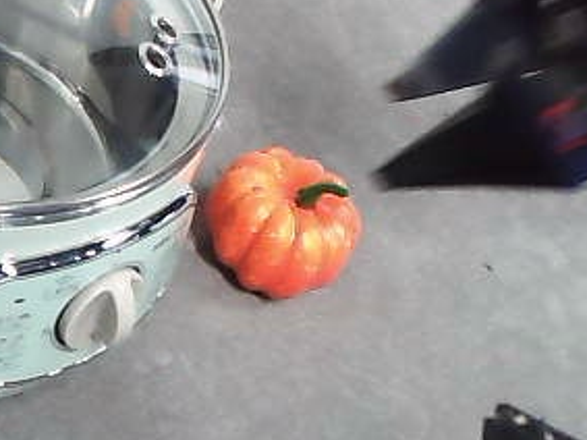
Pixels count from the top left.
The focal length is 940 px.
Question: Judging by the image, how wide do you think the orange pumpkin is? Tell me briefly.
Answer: Around 8.0 centimetres, I'd say.

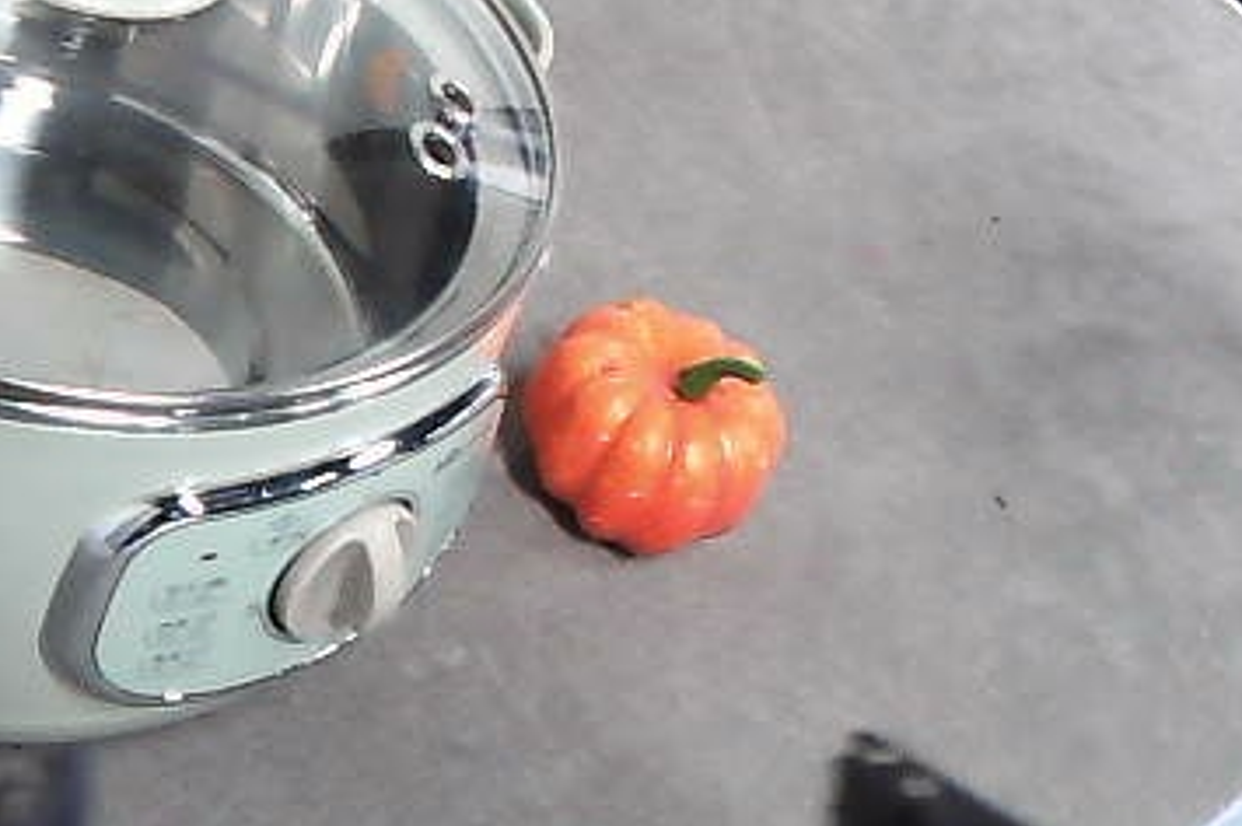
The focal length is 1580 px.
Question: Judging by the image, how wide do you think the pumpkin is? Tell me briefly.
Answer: Around 8.1 centimetres, I'd say.

